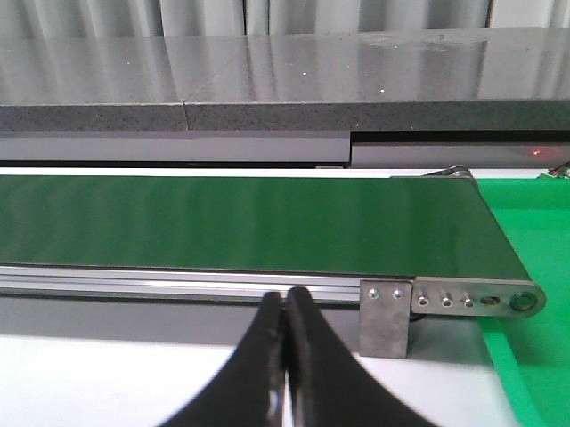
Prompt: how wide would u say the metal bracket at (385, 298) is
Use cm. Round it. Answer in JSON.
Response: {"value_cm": 3}

